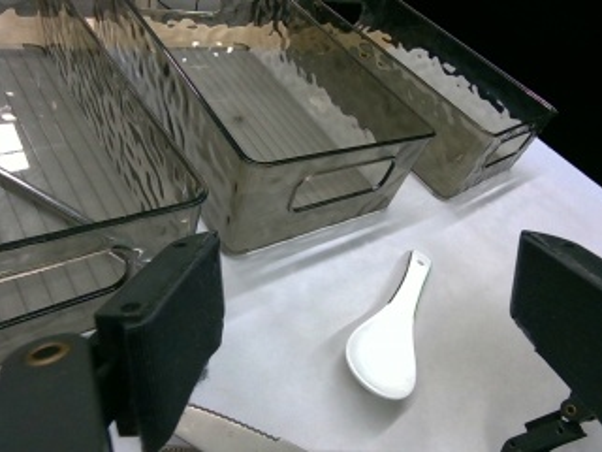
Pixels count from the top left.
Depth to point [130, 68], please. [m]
0.306 meters

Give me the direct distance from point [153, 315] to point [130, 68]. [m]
0.288 meters

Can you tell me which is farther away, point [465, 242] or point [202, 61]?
point [202, 61]

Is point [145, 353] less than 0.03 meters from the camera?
no

